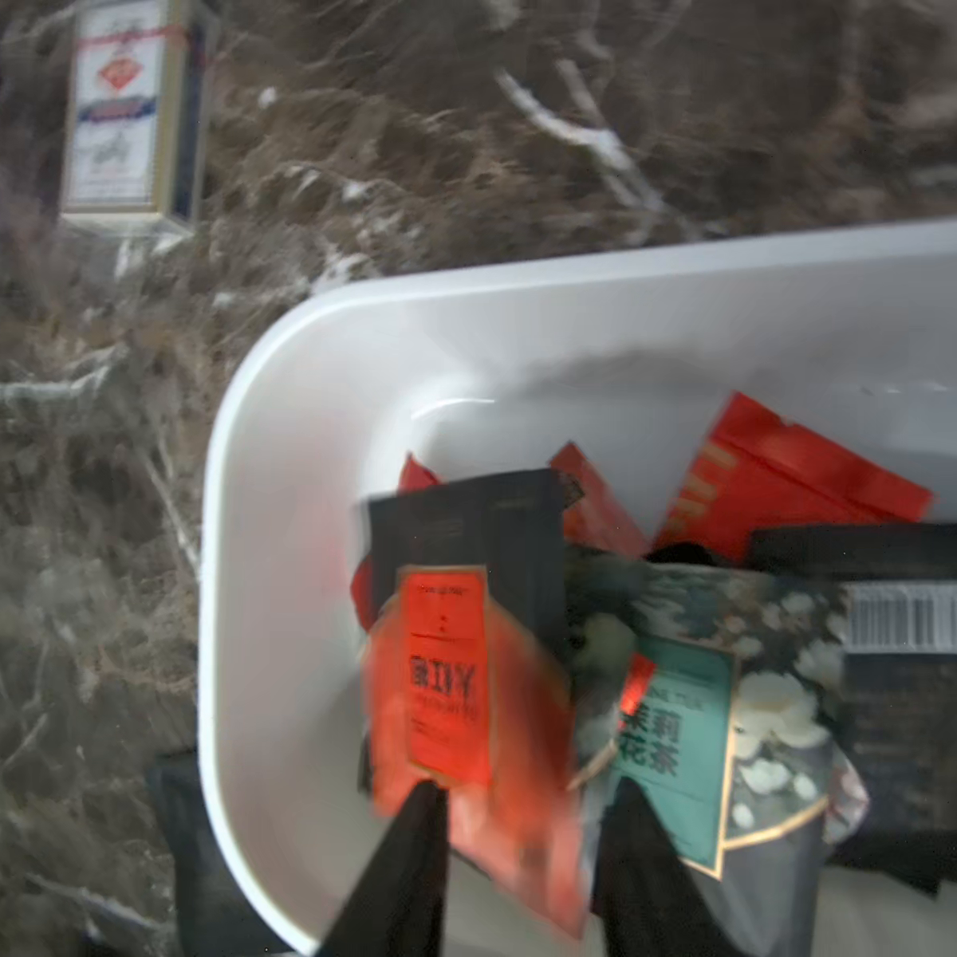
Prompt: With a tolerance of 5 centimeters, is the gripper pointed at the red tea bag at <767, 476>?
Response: no

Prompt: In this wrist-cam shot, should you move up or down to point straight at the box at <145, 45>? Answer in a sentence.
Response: The answer is up.

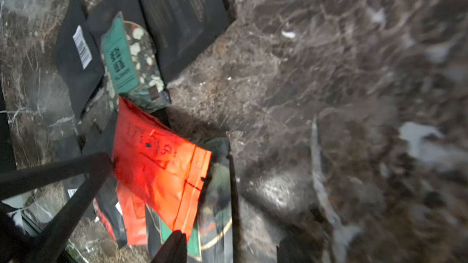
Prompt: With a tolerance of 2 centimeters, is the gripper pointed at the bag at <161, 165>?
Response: no

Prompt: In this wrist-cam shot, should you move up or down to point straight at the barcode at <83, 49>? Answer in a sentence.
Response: The answer is up.

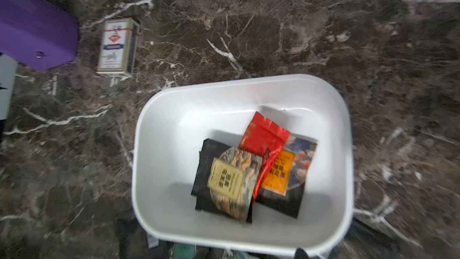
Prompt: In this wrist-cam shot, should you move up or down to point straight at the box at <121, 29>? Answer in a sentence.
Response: The answer is up.

